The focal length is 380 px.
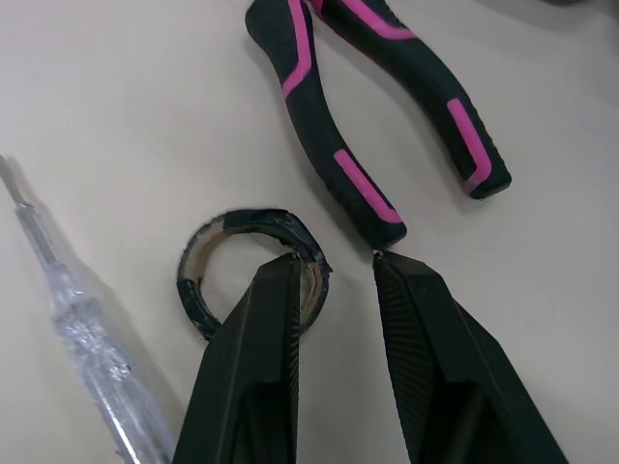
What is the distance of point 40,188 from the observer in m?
0.12

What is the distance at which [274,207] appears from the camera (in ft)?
0.37

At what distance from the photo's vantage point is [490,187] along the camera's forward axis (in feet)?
0.37

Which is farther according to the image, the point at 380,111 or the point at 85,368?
the point at 380,111

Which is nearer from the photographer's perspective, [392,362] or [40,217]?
[392,362]

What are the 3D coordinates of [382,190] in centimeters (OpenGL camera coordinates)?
(2.3, 1.4, -12.0)

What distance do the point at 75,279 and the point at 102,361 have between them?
0.083ft

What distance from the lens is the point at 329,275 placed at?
0.11m

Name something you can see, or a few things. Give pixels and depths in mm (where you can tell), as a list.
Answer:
- tape roll (249,218): 112 mm
- clear screwdriver (77,320)

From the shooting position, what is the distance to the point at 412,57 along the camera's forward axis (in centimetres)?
12.3

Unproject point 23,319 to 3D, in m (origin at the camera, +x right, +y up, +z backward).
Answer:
(-0.080, -0.024, -0.106)

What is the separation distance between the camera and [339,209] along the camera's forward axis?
115mm

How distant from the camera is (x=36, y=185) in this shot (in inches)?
4.68

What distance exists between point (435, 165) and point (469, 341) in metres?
0.07

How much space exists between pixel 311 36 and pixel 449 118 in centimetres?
5.4

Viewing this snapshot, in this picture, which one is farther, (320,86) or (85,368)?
(320,86)

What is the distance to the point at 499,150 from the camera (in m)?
0.12

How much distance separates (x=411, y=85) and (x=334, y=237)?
0.197ft
